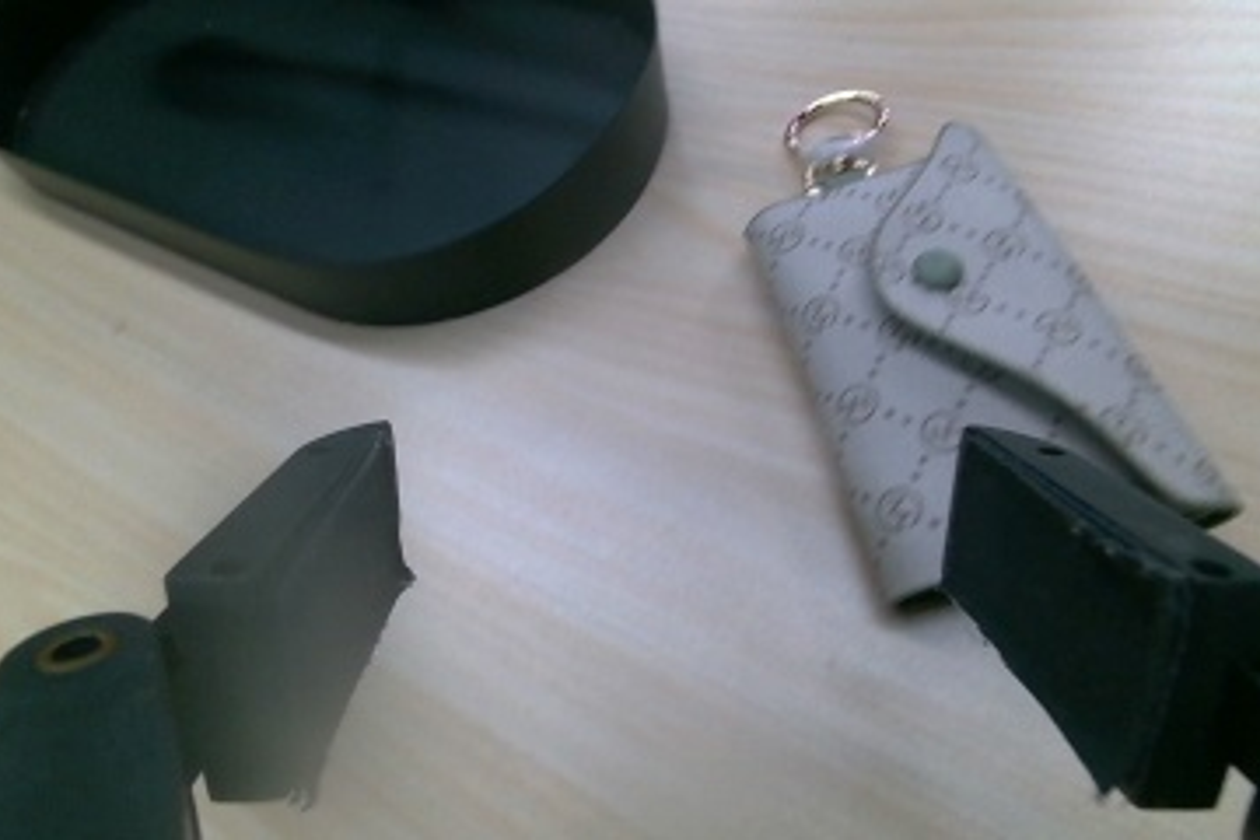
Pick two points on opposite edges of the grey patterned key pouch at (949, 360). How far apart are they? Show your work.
Real size ≈ 6.1 cm
Endpoints: (819, 410), (1100, 303)
Size in the image = sqrt((1100 - 819)^2 + (410 - 303)^2) = 301 px
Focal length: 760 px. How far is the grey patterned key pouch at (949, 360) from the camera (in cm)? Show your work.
Distance = focal length * real size / size in the image = 760 * 6.1 / 301 = 15.4 cm
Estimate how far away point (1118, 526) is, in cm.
7.1
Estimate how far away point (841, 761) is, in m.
0.149
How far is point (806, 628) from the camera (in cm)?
16.2
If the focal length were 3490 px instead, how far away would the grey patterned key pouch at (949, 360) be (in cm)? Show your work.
Distance = focal length * real size / size in the image = 3490 * 6.1 / 301 = 70.7 cm
